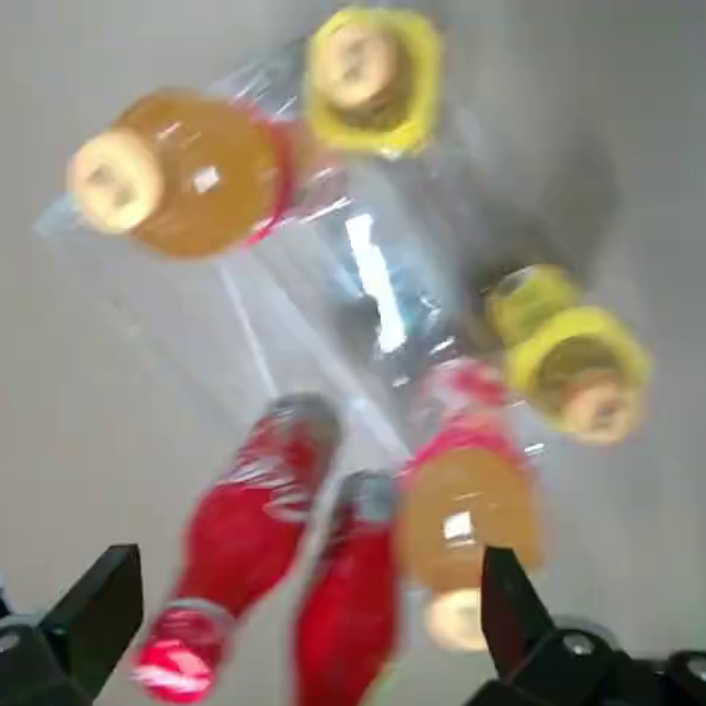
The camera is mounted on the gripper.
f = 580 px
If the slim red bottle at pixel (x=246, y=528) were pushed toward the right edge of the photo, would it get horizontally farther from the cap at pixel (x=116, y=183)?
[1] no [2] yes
[2] yes
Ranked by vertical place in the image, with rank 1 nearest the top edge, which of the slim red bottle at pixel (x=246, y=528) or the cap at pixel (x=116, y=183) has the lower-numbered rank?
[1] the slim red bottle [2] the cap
[2] the cap
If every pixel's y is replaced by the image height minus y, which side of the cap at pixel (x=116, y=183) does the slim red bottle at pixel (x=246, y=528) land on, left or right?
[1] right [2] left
[1] right
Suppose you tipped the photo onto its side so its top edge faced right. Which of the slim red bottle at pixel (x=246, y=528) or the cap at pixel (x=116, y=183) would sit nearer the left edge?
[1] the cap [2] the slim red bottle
[2] the slim red bottle
